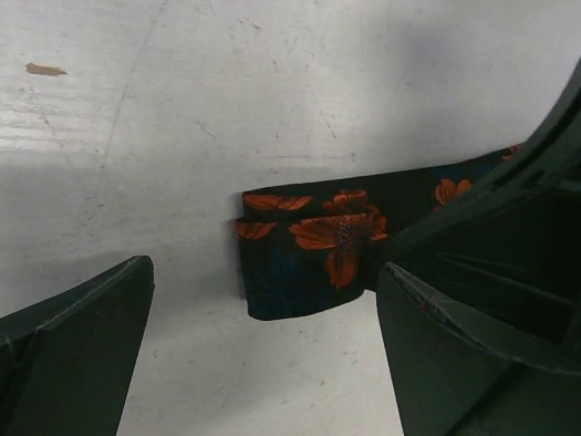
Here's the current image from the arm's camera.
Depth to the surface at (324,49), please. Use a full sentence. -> Along the camera's viewing axis, the surface at (324,49) is 21.6 cm out.
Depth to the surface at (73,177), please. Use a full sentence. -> Along the camera's viewing axis, the surface at (73,177) is 15.8 cm out.
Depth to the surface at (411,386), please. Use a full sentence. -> Along the camera's viewing axis, the surface at (411,386) is 11.0 cm out.
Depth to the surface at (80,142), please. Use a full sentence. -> Along the camera's viewing axis, the surface at (80,142) is 15.9 cm out.
